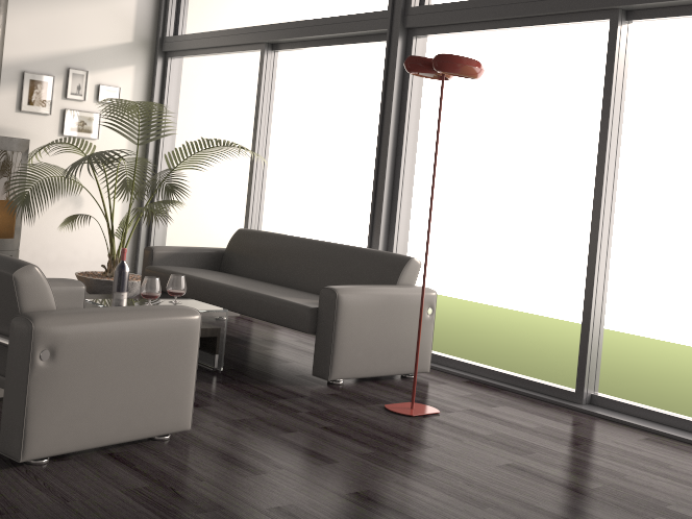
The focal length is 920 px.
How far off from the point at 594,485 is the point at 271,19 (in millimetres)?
6829

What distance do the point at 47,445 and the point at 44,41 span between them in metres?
5.51

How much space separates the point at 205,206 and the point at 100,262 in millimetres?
1267

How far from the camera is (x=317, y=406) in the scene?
4.65 metres

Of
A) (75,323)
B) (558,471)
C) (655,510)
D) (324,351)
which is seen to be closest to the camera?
(75,323)

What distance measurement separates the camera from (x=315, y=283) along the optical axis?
6097mm

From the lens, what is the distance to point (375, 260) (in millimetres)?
5813

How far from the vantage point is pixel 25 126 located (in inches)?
310

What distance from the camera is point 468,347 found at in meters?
6.99

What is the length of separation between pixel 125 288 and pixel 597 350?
2693 mm

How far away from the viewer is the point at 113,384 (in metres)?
3.48

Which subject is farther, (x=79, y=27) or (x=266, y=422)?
(x=79, y=27)

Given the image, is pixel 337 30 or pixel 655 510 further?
pixel 337 30

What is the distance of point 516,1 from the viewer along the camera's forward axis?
18.3ft

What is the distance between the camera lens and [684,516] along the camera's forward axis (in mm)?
3622

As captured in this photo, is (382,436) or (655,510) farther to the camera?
(382,436)

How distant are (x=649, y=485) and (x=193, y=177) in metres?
6.09

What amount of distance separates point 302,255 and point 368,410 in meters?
1.79

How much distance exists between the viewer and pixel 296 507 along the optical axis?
3.21m

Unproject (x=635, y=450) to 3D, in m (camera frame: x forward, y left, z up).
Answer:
(4.51, -1.34, -0.88)

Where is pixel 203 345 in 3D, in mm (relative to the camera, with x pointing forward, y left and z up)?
(5236, 805, -485)

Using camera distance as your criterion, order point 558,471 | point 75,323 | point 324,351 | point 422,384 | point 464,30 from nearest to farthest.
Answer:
point 75,323 < point 558,471 < point 324,351 < point 422,384 < point 464,30

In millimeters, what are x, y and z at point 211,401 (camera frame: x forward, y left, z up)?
(4506, 655, -685)
